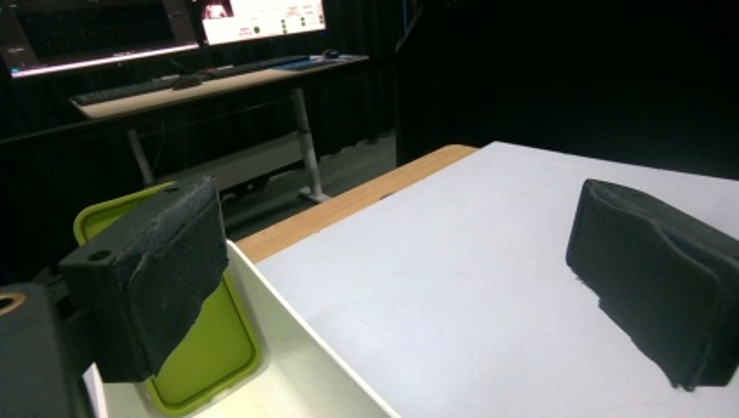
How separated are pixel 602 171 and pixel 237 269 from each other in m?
0.51

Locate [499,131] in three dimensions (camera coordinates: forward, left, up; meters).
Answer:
(1.484, -0.511, 0.307)

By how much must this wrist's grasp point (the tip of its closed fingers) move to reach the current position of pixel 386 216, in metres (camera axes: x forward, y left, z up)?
(0.382, -0.012, -0.008)

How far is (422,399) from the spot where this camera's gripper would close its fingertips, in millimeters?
196

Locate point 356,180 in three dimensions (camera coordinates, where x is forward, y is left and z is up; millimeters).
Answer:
(2222, 75, 171)

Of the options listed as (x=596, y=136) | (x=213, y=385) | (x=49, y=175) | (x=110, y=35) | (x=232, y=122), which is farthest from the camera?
(x=232, y=122)

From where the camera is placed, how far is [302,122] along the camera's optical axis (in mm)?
1853

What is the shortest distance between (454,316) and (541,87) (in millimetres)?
1189

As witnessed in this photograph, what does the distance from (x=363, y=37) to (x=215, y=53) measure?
3.436 feet

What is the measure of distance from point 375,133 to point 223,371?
2608mm

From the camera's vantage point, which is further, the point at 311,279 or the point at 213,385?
the point at 311,279

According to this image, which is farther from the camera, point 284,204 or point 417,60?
point 284,204

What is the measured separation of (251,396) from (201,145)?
1878mm

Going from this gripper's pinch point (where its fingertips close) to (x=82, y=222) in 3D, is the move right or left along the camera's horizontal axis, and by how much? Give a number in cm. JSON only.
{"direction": "left", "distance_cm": 19.5}

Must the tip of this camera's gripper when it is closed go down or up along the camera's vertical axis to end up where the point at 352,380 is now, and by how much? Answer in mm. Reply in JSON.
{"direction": "down", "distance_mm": 75}

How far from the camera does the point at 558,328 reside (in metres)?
0.30

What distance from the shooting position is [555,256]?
38.3 centimetres

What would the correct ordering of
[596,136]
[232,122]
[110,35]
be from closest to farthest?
[596,136]
[110,35]
[232,122]

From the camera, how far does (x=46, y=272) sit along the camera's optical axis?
1677 millimetres

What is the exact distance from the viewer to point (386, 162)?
2.44 metres

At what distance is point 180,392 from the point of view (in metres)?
0.26

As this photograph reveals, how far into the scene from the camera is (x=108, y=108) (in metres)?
1.09

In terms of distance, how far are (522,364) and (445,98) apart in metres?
1.45

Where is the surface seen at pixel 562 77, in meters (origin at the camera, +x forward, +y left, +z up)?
(1.202, -0.616, 0.422)

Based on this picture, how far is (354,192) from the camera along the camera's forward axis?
612 mm

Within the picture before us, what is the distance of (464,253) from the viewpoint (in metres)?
0.40

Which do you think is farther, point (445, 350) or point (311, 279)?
point (311, 279)
